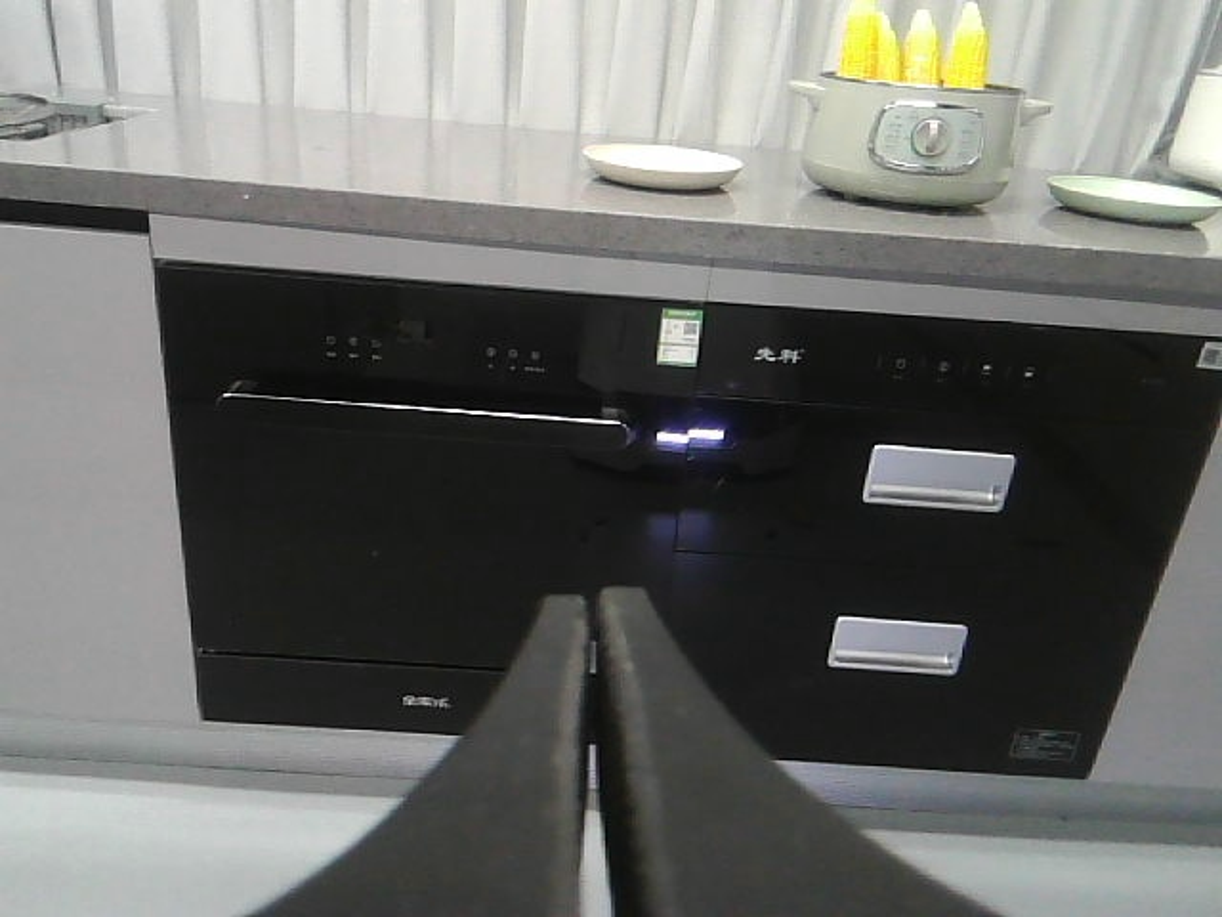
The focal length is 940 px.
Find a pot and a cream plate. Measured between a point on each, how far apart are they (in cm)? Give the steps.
Pot: pixel (884, 142), depth ≈ 105.7 cm
Cream plate: pixel (701, 172), depth ≈ 108.5 cm
Difference in the image plane ≈ 20.3 cm
Depth difference = 108.5 - 105.7 = 2.8 cm
Distance = sqrt(difference in the image plane^2 + depth difference^2) = sqrt(20.3^2 + 2.8^2) = 20.5 cm
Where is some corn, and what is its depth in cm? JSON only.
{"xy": [969, 46], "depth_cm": 114.4}
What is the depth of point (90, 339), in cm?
103.7
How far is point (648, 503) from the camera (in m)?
1.119
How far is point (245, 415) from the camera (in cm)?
106.3
